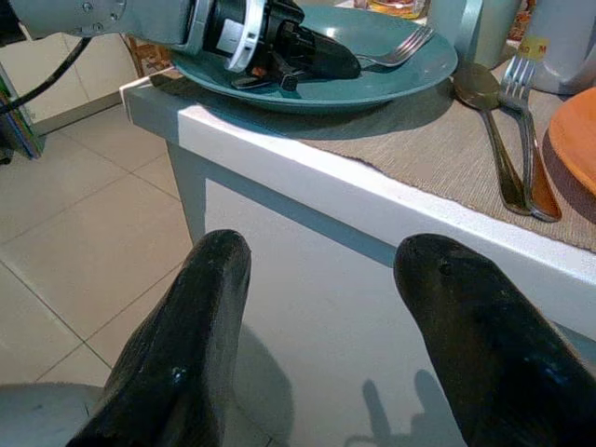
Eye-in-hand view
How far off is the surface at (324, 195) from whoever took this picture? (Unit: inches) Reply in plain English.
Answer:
9.7 inches, roughly.
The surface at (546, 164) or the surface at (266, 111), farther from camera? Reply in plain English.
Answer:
the surface at (266, 111)
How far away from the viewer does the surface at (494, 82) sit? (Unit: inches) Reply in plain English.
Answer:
I'd say 12.4 inches.
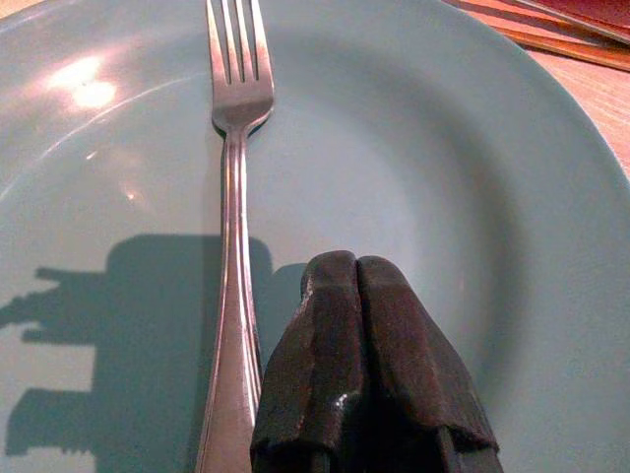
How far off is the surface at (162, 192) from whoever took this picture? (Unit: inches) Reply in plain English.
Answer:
5.3 inches, roughly.
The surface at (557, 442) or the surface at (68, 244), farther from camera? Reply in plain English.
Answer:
the surface at (68, 244)
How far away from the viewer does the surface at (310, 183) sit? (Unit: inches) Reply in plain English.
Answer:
I'd say 5.2 inches.
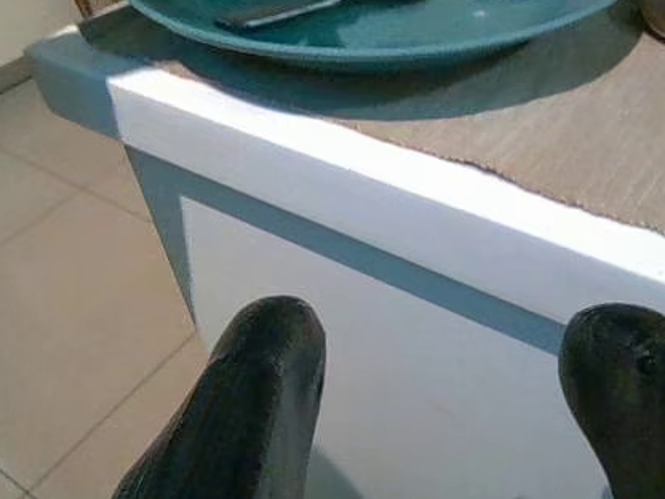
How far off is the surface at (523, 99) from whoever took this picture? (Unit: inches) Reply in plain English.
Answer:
9.7 inches, roughly.
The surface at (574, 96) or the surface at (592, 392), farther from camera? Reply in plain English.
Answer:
the surface at (574, 96)
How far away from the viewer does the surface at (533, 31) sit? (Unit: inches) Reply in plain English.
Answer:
I'd say 8.5 inches.
